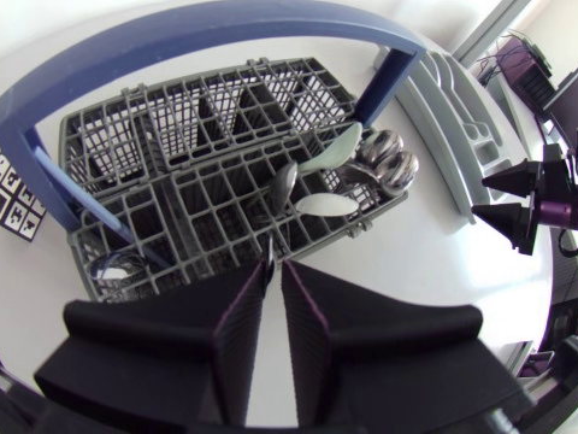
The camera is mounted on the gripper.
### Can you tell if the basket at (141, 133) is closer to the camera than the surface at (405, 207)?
yes

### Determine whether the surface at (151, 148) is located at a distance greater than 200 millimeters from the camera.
no

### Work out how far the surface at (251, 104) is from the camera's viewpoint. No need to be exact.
180 millimeters

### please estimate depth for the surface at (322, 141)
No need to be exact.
184 millimeters

